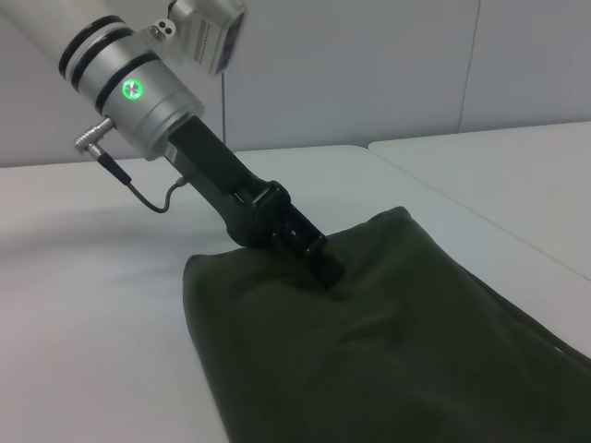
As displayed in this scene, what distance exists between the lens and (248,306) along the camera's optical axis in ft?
1.395

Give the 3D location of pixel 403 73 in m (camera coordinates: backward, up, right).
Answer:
(-0.859, 0.229, 0.156)

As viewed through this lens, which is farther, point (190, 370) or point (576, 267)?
point (576, 267)

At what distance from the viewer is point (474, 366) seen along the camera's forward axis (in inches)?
14.69

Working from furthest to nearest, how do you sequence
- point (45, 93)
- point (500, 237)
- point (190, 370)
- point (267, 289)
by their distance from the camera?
point (45, 93), point (500, 237), point (267, 289), point (190, 370)

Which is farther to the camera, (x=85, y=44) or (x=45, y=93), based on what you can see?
(x=45, y=93)

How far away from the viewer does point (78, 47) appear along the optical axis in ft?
1.344

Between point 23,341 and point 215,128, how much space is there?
44.9 cm

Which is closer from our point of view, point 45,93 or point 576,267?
point 576,267

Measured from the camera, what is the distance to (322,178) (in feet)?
2.327

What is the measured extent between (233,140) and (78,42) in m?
0.393

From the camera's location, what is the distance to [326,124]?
84.6cm

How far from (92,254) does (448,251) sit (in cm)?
32.8

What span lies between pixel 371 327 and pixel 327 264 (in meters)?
0.070

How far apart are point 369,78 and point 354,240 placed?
39.0 centimetres

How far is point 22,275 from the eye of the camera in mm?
470

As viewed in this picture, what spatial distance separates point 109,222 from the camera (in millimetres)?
568

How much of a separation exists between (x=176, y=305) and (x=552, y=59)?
0.815 m

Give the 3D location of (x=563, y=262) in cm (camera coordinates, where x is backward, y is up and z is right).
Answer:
(-51.6, -3.6, 24.0)

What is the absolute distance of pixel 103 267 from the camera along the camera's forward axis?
488mm

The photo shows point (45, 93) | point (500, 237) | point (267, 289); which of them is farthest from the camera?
point (45, 93)

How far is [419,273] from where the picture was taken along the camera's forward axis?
0.482 metres

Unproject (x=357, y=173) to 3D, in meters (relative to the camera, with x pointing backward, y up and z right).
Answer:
(-0.729, 0.064, 0.074)
